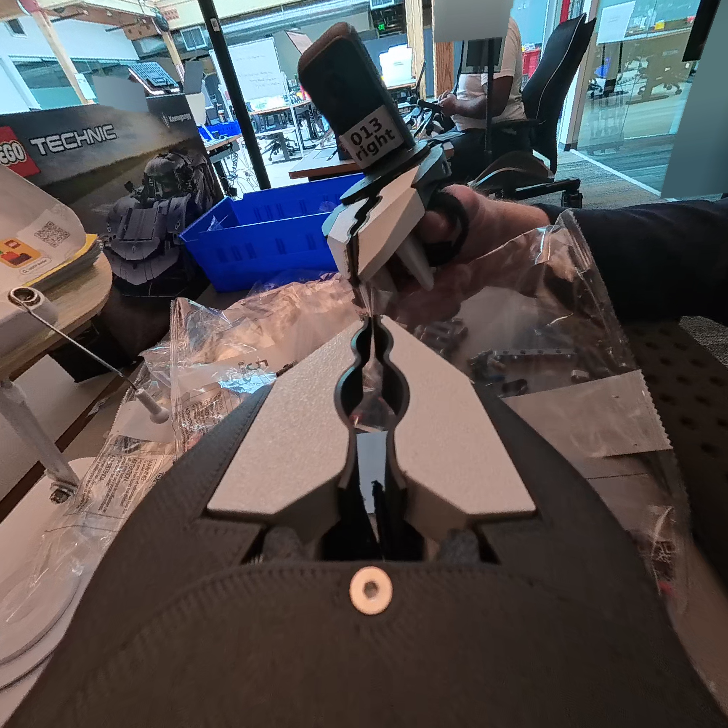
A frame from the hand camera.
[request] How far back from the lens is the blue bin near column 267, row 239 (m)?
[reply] The estimated depth of the blue bin near column 267, row 239 from the camera is 0.491 m.
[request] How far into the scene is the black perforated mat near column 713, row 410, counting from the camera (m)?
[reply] The distance between the lens and the black perforated mat near column 713, row 410 is 0.232 m.
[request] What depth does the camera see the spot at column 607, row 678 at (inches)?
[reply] The range from the camera to the spot at column 607, row 678 is 1.6 in.
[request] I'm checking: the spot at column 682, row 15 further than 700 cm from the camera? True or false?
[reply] false
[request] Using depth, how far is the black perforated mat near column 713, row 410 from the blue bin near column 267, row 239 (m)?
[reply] Going straight from the black perforated mat near column 713, row 410 to the blue bin near column 267, row 239 covers 0.512 m.
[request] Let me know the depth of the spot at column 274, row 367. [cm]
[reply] In camera coordinates, the spot at column 274, row 367 has a depth of 33.4 cm.
